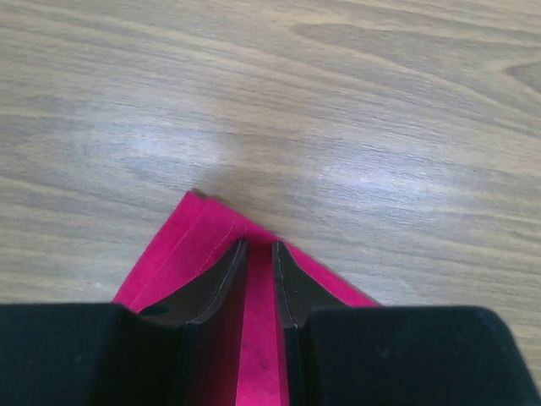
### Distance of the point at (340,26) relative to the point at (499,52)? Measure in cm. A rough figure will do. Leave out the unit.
7

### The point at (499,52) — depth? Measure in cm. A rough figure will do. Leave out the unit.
15

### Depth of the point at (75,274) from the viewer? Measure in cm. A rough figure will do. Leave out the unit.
15

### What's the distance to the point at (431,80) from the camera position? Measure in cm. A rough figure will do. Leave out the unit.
15

